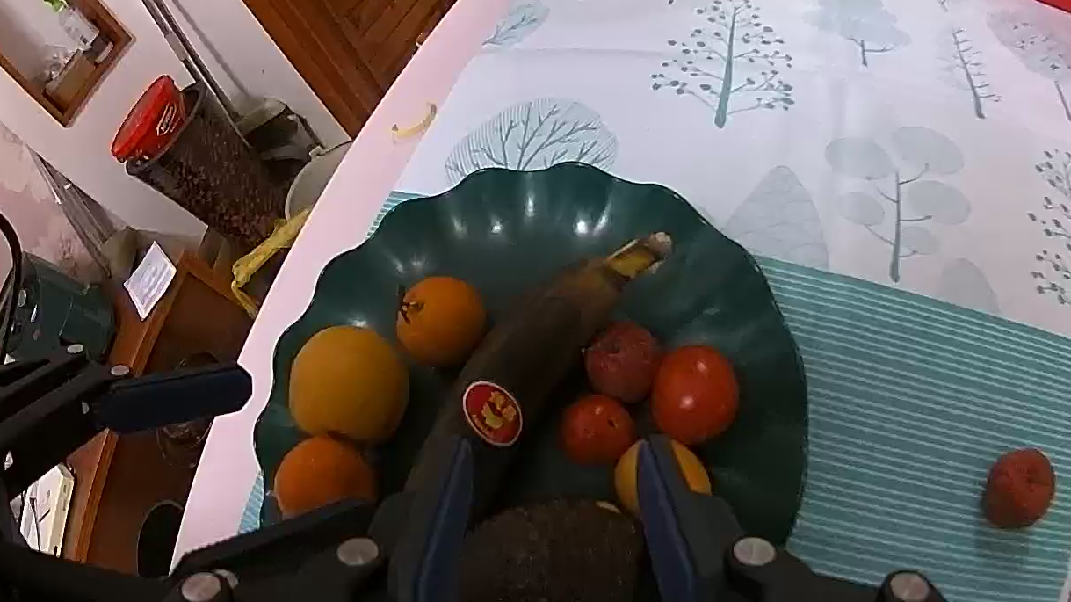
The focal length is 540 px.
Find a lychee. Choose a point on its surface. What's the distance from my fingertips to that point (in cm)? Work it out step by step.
Where the fingertips would meet: at (558, 457), depth ~ 12.9 cm
Lychee: at (622, 360), depth ~ 19.5 cm
Forward = object depth - fingertip depth = 19.5 - 12.9 = 6.6 cm
Right of the fingertips ~ 2.4 cm
Down from the fingertips ~ -1.8 cm
Total distance = sqrt(forward**2 + right**2 + down**2) = sqrt(6.6**2 + 2.4**2 + (-1.8)**2) = 7.2 cm
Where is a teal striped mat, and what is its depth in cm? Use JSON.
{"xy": [902, 408], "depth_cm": 18.5}
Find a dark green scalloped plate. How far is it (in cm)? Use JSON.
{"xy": [515, 214], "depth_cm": 25.3}
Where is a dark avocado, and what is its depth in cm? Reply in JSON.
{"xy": [551, 574], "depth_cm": 14.7}
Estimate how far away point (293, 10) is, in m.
0.87
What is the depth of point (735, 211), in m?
0.24
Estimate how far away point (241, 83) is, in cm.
112.9
